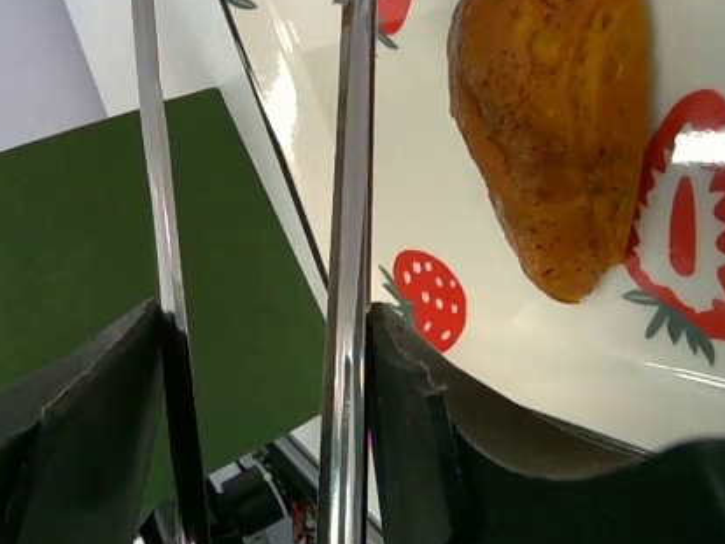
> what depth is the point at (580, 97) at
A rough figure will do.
15 cm
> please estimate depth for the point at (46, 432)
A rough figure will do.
8 cm
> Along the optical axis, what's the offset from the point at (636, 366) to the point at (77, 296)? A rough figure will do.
16 cm
